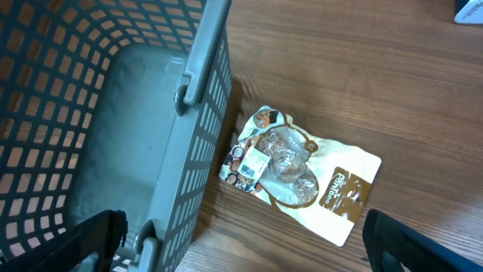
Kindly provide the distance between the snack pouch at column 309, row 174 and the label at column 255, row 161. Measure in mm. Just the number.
90
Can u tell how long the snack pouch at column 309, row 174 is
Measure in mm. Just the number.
228
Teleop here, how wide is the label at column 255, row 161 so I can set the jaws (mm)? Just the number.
39
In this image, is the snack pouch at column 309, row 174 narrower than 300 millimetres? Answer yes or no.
yes
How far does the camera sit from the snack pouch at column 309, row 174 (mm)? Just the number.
394
